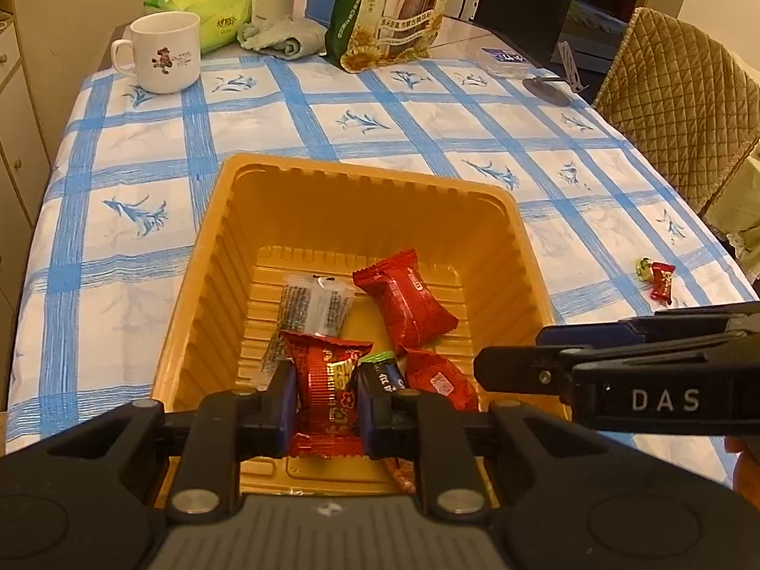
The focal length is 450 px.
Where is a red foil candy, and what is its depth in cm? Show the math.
Location: (416, 317)
Endpoints: (381, 261), (429, 340)
Size in the image = sqrt((429 - 381)**2 + (340 - 261)**2) = 92 px
True size ~ 6.3 cm
Depth = focal length * true size / size in the image = 450 * 6.3 / 92 = 30.8 cm
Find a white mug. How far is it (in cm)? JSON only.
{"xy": [163, 43], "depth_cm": 43.2}
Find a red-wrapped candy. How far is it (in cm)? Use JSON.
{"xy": [430, 371], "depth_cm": 25.0}
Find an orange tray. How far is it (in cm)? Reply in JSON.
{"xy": [278, 215], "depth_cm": 32.7}
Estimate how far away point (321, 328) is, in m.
0.27
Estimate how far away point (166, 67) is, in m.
0.45
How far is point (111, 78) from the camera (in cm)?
50.8
